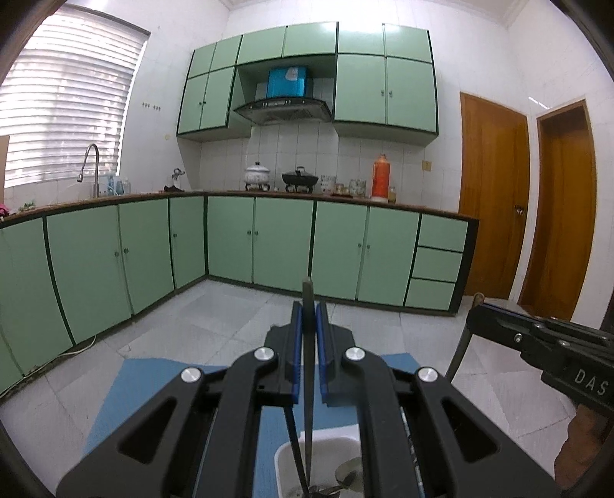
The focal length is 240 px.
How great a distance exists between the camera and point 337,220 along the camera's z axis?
162.2 centimetres

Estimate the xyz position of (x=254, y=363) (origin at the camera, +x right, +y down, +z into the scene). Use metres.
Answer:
(-0.019, 0.040, 0.075)

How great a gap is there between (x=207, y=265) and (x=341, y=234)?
48.43 inches

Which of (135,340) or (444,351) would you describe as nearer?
(135,340)

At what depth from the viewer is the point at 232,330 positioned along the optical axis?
132.2 centimetres

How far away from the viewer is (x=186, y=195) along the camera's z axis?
1.611 m

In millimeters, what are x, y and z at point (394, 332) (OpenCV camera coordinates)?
(561, 527, 1406)

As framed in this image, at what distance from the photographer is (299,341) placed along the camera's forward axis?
94 mm

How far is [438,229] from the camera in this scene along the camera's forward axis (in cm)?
145.4

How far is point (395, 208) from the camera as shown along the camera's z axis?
150.1 centimetres

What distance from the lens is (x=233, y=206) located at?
5.901 feet

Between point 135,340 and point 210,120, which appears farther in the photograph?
point 210,120

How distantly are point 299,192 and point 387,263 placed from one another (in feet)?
2.978

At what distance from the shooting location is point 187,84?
5.727 feet

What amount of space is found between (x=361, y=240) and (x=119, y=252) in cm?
157.0

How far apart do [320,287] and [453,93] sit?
227.0 cm

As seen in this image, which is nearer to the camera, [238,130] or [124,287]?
[124,287]

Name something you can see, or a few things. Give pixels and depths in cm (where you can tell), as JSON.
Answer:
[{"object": "blue mat", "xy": [154, 387]}, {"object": "thin dark utensil handle", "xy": [308, 383], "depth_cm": 12.8}, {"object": "sink tap", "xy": [96, 167]}, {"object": "spoon bowl", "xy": [347, 477]}, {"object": "orange flask", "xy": [381, 178], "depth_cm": 154.0}, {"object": "white utensil holder", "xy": [286, 466]}]
